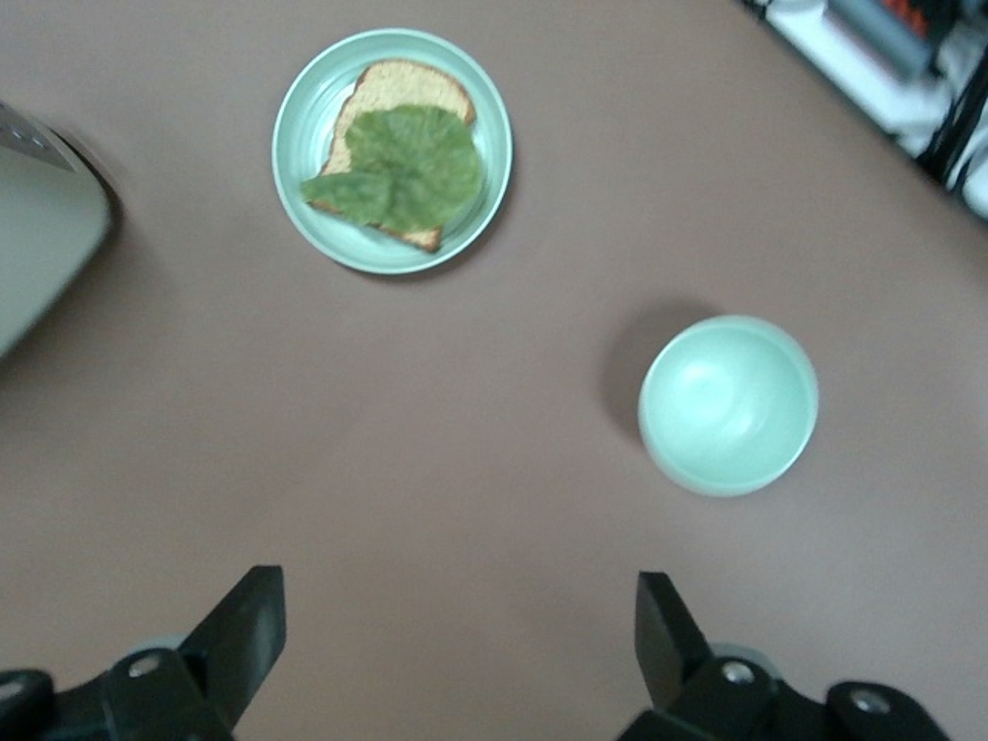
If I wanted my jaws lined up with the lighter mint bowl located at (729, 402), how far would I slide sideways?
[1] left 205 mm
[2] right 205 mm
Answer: 2
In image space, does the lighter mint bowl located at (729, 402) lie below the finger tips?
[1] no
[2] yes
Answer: 1
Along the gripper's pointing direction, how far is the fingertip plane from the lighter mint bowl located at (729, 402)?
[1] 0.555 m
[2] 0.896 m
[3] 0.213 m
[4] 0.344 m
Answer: 4
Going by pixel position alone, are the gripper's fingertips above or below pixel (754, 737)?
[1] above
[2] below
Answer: 1
